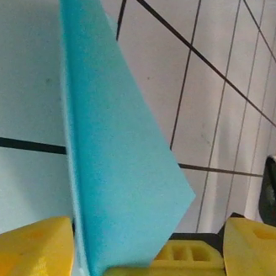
how far forward along the gripper's axis is the paper plane at (111, 127) relative to the finger tips
A rough figure will do.
Answer: 56 millimeters.
What side-to-side motion aligns the claw with the paper plane at (111, 127)? A rough figure will do.
Answer: Left by 15 millimeters.
